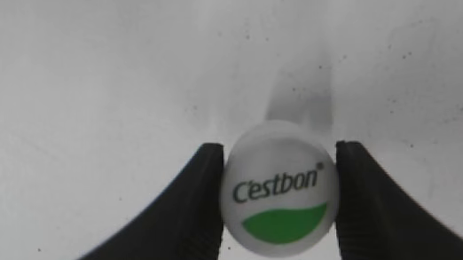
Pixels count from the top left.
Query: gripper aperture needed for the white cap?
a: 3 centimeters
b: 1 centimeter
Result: a: 3 centimeters
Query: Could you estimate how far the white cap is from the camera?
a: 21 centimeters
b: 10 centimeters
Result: b: 10 centimeters
